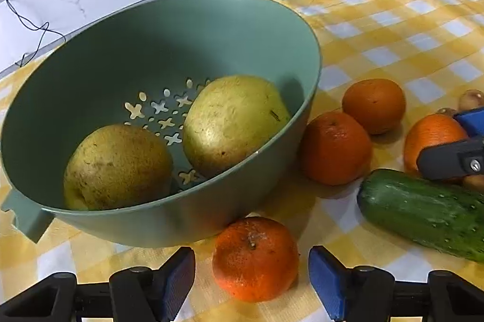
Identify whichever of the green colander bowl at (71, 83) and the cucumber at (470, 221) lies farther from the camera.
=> The green colander bowl
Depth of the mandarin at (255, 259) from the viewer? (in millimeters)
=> ~159 millimeters
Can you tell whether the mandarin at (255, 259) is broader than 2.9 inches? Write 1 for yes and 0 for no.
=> 0
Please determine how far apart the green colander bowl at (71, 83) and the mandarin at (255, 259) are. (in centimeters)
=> ~19.1 centimeters
